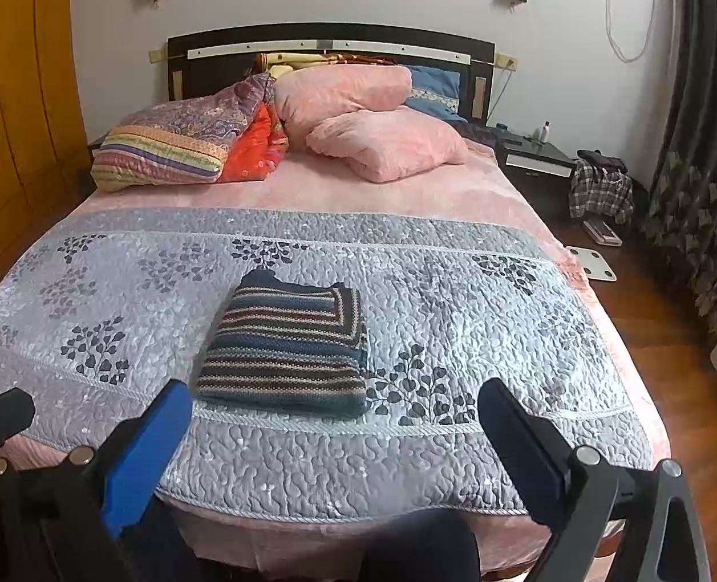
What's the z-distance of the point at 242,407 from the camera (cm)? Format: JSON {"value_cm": 49.5}
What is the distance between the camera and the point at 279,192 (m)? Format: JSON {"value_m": 1.053}
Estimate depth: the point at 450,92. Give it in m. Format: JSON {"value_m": 1.660}
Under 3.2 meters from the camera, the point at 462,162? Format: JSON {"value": true}
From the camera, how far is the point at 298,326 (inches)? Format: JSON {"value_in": 21.8}
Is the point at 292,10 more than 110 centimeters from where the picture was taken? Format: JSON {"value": true}
